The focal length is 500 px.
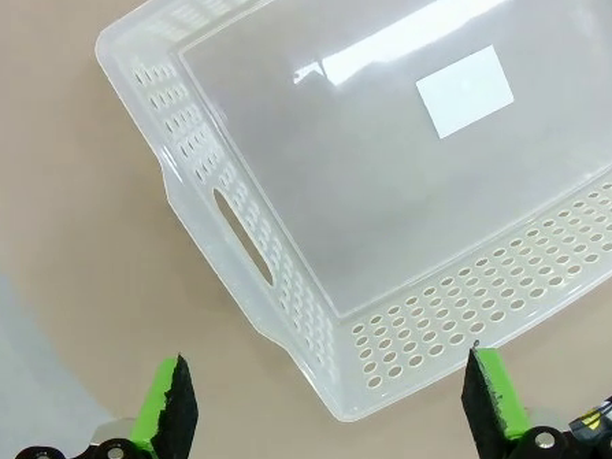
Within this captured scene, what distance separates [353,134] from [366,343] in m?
0.117

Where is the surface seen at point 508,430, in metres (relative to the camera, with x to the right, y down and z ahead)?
(0.044, 0.045, 0.097)

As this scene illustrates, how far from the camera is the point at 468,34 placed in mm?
247

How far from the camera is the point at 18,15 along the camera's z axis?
228 mm

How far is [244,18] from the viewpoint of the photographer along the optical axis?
23.9 centimetres

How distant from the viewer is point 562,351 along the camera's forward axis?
0.327m

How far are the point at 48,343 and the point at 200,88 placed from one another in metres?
0.201

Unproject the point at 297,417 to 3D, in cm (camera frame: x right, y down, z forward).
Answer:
(-0.6, 13.1, 33.1)

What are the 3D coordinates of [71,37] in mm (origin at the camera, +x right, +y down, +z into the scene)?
(-128, -103, 236)

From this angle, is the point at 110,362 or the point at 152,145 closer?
the point at 152,145

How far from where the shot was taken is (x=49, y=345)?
0.304 m

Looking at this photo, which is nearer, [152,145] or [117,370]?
[152,145]

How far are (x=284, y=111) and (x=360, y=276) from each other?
4.21 inches

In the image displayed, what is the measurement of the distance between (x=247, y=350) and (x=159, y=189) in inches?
4.54

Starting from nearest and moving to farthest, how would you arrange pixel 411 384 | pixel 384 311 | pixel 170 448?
pixel 170 448 < pixel 411 384 < pixel 384 311

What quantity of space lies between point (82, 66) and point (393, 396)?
237 millimetres

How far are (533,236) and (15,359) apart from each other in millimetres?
414

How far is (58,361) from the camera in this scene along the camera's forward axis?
1.013 ft

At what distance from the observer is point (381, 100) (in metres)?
0.258

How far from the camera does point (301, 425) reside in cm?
33.4

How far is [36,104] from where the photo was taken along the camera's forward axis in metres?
0.248

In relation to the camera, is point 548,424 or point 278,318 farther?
point 278,318

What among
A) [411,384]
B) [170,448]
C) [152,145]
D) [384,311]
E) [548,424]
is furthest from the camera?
[384,311]
